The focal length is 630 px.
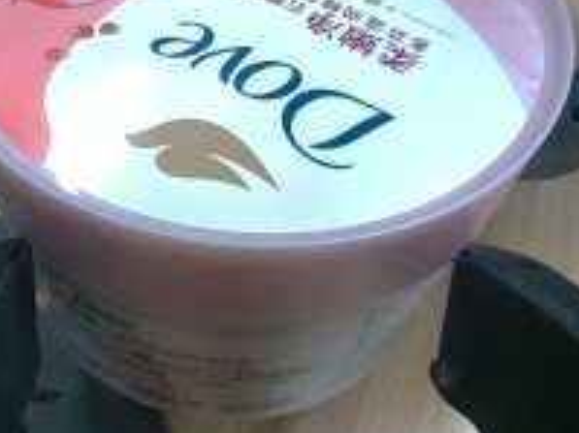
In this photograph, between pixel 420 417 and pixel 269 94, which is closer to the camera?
pixel 269 94

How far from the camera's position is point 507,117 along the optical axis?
0.08 m

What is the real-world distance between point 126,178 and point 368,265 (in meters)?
0.03

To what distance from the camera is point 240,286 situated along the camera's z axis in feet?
0.23

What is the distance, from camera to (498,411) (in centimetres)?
8.8

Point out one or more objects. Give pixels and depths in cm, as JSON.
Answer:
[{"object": "tub", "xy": [251, 132], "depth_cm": 7.2}]

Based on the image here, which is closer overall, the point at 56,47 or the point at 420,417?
the point at 56,47

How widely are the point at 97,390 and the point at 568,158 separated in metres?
0.12

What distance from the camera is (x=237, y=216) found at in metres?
0.07

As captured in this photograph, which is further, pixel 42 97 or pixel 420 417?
pixel 420 417

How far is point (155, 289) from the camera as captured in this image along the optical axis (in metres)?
0.07

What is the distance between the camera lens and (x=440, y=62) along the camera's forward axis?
0.269ft

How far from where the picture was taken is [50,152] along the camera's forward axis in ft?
0.22

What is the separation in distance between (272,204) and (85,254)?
2.3 cm

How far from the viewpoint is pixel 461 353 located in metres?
0.10

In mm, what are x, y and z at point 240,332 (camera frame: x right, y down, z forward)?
(-6, 15, 79)

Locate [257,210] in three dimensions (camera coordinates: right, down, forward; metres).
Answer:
(-0.004, -0.001, 0.066)

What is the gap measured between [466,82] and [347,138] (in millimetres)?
18
